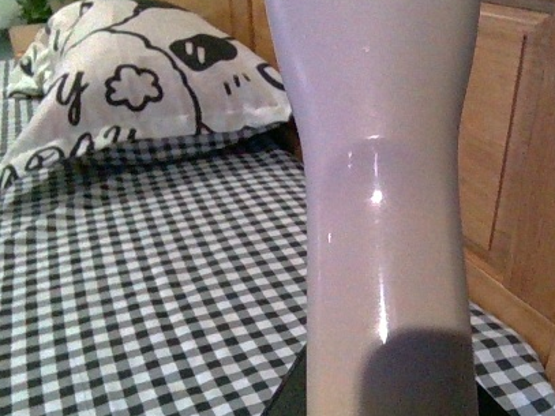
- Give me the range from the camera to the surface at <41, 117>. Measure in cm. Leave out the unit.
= 70
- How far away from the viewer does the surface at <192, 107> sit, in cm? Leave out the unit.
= 73
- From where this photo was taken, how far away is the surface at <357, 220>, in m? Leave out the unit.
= 0.07
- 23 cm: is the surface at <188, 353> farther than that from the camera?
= yes
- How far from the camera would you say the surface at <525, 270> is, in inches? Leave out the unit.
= 16
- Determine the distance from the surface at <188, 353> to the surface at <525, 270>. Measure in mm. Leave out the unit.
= 276
